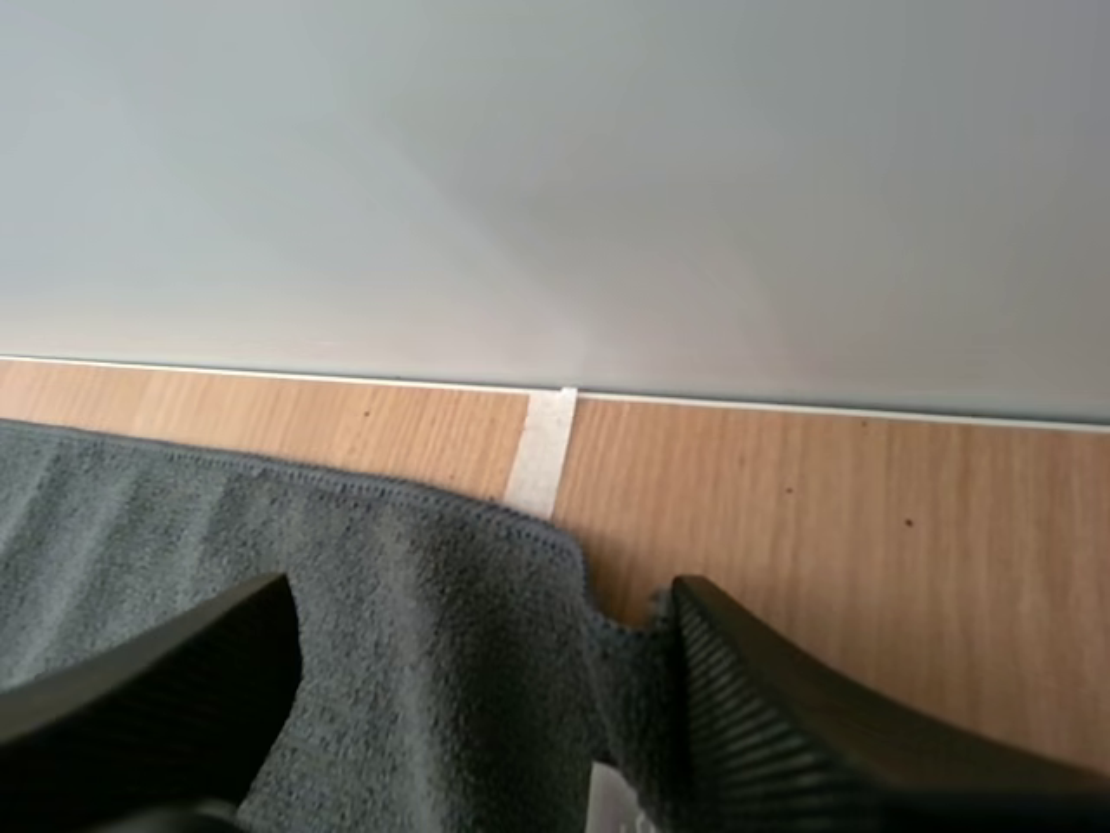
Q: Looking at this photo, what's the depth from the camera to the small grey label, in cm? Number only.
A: 11.8
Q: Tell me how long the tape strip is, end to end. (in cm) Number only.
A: 2.7
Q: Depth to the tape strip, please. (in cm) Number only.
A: 14.7
